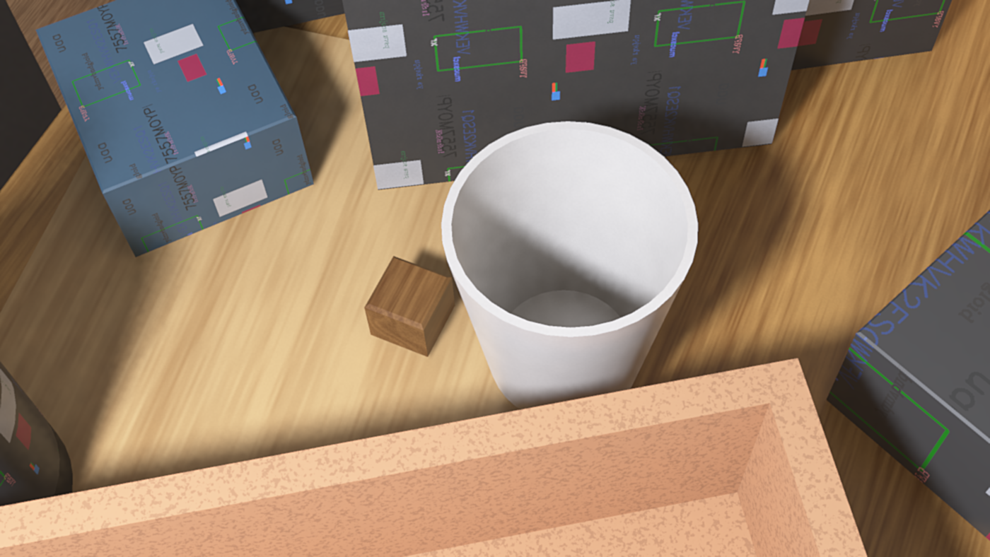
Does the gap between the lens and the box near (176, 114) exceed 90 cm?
No
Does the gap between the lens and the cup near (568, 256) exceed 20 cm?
Yes
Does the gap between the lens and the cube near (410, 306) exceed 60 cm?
No
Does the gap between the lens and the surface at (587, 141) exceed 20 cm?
Yes
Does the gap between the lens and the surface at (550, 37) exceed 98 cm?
No
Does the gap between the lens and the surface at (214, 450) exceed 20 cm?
Yes
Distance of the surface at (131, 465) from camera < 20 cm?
No
